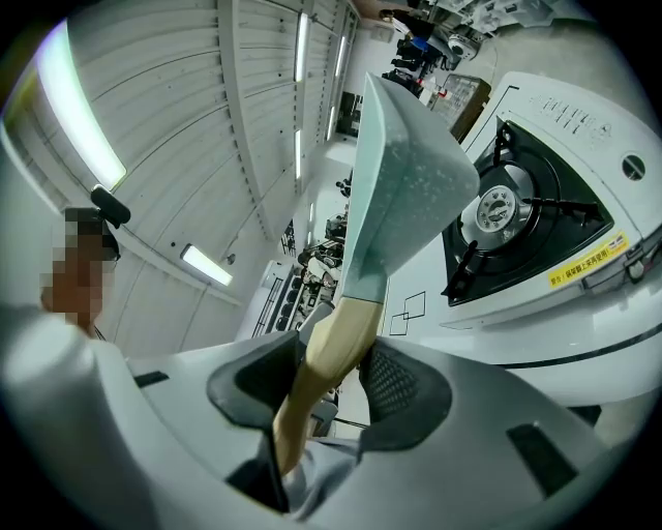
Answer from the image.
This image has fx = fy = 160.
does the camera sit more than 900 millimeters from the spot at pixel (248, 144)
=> yes
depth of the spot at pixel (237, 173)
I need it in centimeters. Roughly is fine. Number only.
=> 215
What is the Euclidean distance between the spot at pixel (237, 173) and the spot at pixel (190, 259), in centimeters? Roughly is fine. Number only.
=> 160
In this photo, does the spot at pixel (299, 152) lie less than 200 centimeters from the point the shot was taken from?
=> no
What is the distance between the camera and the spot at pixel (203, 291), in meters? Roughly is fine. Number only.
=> 2.11
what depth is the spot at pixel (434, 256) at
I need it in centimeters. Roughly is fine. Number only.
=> 38
